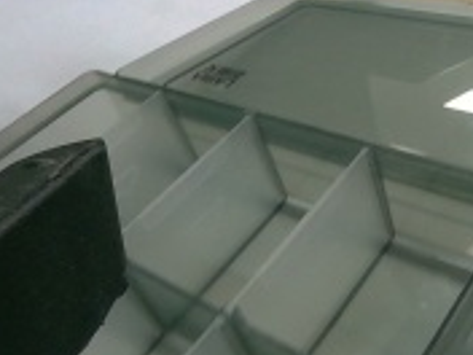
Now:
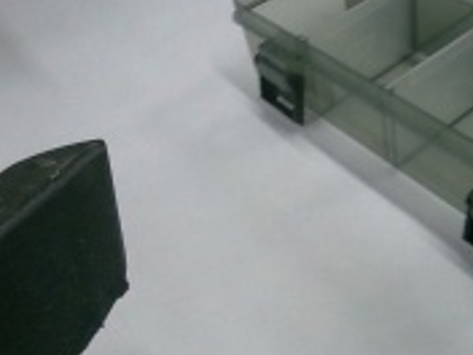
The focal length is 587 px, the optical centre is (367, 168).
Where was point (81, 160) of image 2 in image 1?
on the gripper
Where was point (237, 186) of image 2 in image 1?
out of view
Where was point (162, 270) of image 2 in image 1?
out of view
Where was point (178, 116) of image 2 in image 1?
out of view
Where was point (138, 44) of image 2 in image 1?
out of view
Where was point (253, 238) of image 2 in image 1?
out of view
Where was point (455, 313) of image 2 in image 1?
out of view
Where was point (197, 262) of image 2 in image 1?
out of view
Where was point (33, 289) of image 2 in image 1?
on the gripper
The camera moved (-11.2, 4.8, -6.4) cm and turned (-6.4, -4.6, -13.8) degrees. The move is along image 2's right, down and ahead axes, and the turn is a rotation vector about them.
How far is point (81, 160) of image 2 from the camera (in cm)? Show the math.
Same point in image 1: it moves with the camera, so can't triangulate
Estimated depth ≈ 7.9 cm
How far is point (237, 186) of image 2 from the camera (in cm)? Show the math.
Same point in image 1: out of view, so can't triangulate
Estimated depth ≈ 23.8 cm
